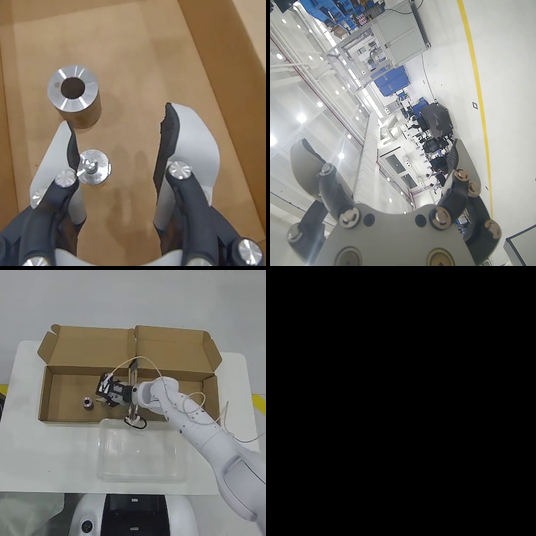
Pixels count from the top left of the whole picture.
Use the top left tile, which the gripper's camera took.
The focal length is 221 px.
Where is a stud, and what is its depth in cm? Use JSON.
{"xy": [93, 166], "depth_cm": 18.0}
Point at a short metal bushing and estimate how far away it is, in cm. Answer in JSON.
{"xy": [74, 96], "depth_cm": 17.4}
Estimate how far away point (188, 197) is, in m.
0.08
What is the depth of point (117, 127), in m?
0.21
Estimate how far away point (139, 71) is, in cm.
22.3
